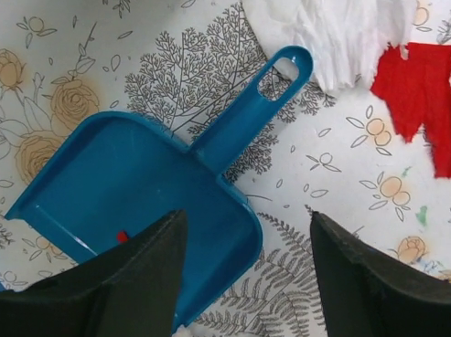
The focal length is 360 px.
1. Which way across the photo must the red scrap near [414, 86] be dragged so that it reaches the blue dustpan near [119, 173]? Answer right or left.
left
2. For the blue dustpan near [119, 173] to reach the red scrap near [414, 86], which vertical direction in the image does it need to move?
up
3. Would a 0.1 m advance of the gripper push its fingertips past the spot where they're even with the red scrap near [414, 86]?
Yes.
